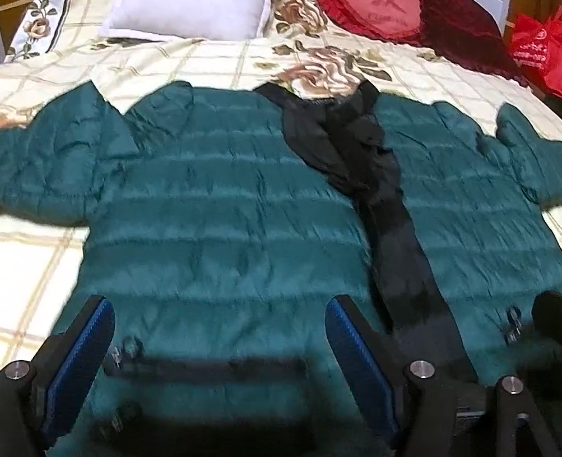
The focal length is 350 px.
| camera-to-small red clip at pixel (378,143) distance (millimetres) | Not visible |
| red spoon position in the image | No red spoon in view |
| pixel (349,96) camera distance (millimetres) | 418 |
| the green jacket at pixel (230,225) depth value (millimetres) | 243 |
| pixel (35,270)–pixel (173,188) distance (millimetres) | 136 |
